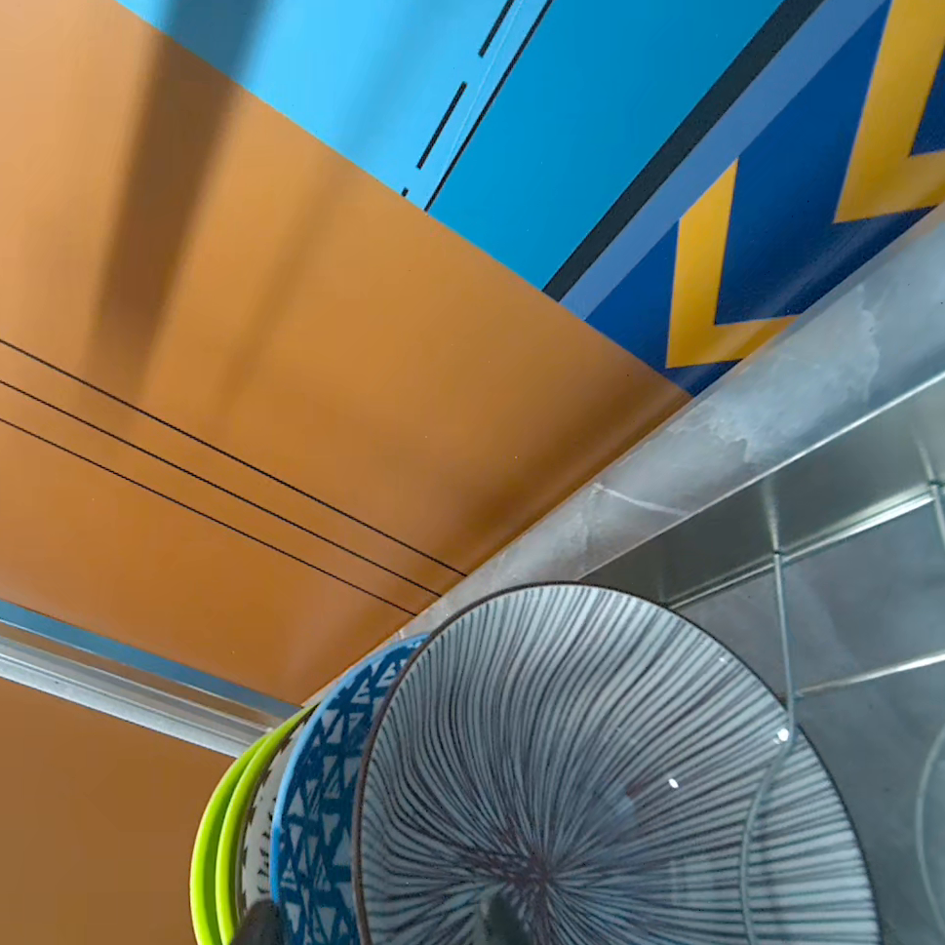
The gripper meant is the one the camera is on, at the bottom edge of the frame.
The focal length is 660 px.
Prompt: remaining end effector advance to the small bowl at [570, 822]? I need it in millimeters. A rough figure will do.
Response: 61 millimetres forward.

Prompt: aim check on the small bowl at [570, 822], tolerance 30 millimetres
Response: no

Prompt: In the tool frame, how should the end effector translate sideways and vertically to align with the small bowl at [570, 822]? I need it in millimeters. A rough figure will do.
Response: 48 millimetres right; 44 millimetres down.

